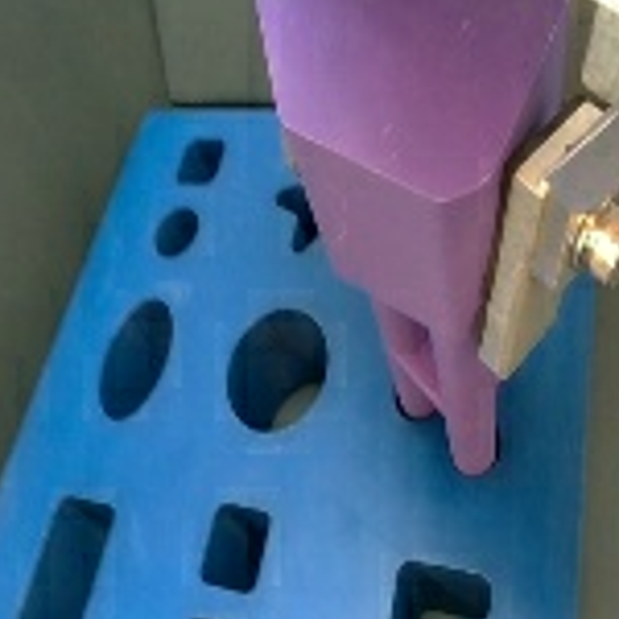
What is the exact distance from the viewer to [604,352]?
0.277 meters

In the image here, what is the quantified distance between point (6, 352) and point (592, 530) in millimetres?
283

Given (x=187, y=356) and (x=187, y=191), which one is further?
(x=187, y=191)

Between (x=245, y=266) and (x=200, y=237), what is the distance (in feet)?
0.096

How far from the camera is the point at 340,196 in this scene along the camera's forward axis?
13.3 cm

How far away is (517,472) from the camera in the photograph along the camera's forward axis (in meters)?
0.216

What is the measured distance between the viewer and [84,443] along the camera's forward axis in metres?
0.276

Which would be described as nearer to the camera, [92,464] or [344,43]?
[344,43]

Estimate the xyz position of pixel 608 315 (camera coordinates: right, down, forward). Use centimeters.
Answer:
(13.6, 0.2, 28.4)

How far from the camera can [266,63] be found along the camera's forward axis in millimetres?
400

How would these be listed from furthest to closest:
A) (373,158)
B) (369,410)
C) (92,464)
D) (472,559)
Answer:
(92,464), (369,410), (472,559), (373,158)

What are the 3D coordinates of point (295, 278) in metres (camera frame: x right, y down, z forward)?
(-0.006, -0.010, 0.280)

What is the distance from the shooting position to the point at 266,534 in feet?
0.839

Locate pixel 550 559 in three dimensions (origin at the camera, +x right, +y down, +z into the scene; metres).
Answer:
(0.078, 0.061, 0.201)

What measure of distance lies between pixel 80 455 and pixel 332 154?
7.49 inches

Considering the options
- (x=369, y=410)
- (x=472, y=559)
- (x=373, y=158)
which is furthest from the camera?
(x=369, y=410)

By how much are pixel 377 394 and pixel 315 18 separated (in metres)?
0.132

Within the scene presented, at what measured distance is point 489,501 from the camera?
0.705 feet

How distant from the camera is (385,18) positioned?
0.131 m

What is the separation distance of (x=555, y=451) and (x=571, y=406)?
0.014 metres

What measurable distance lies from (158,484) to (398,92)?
0.566 ft

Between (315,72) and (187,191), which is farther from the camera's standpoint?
(187,191)

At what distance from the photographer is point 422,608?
0.815ft
